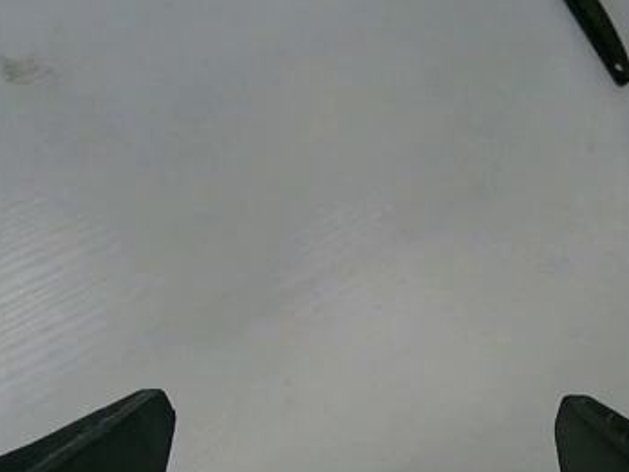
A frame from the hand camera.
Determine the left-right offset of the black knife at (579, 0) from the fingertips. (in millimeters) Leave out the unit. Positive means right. 105
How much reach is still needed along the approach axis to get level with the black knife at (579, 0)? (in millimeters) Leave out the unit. 288
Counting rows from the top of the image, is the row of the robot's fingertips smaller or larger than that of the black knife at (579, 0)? larger
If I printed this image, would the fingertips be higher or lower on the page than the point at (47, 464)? higher
